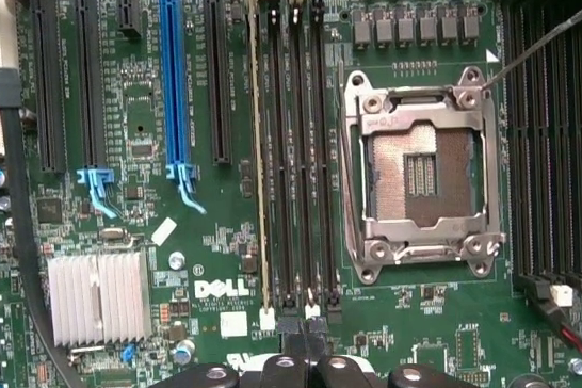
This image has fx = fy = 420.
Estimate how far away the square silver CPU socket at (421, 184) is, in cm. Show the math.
True span: about 8.3 cm
Endpoints: (416, 87), (426, 261)
Span in pixels = sqrt((426 - 416)^2 + (261 - 87)^2) = 174 px
Depth = focal length * true span / span in pixels = 420 * 8.3 / 174 = 20.0 cm
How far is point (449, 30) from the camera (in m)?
0.198
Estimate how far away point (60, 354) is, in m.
0.201
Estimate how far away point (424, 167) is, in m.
0.204
